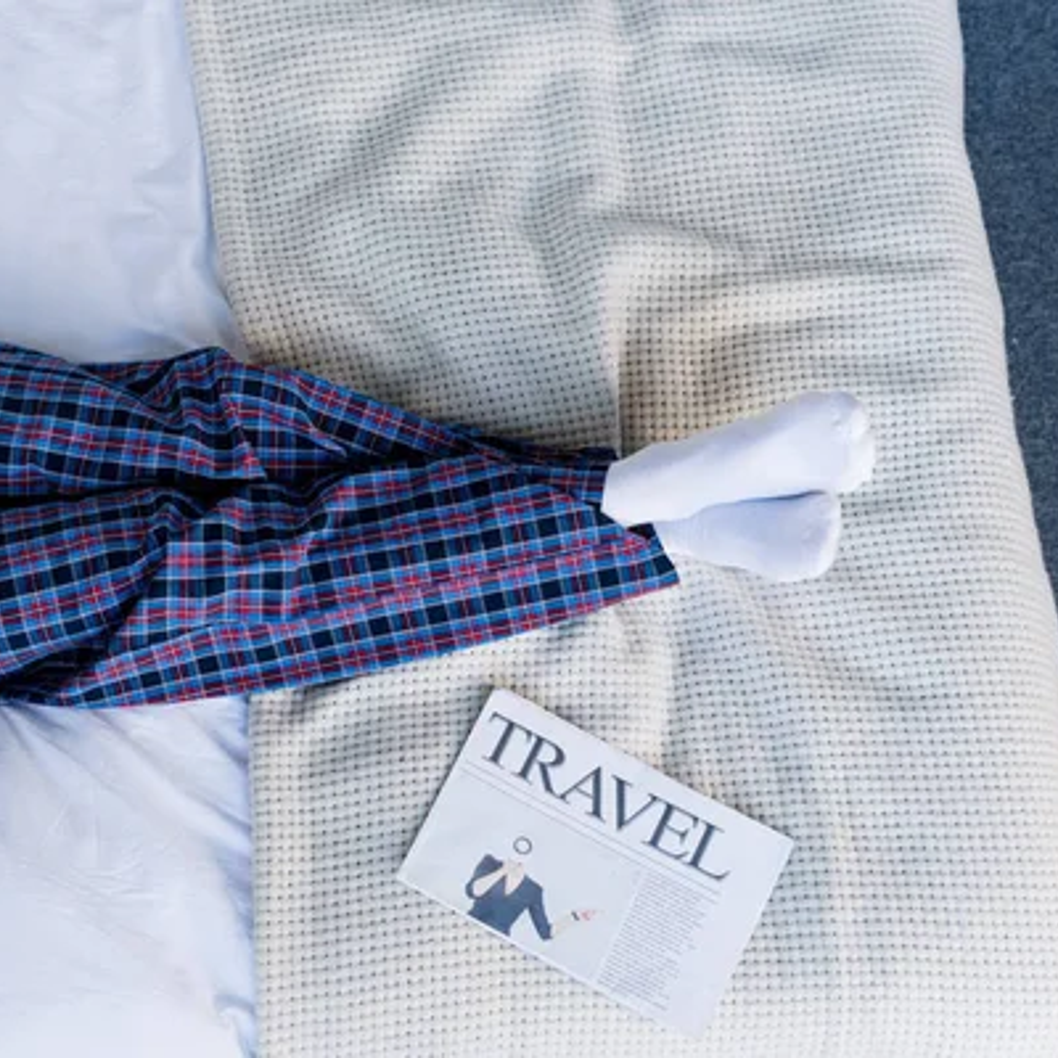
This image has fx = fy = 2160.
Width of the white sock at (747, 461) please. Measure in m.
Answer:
~0.08 meters
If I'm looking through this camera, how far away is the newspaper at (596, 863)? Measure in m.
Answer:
~2.25 meters
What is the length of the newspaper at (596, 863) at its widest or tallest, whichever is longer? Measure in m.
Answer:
~0.35 meters
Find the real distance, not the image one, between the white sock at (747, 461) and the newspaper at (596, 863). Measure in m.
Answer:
~0.45 meters
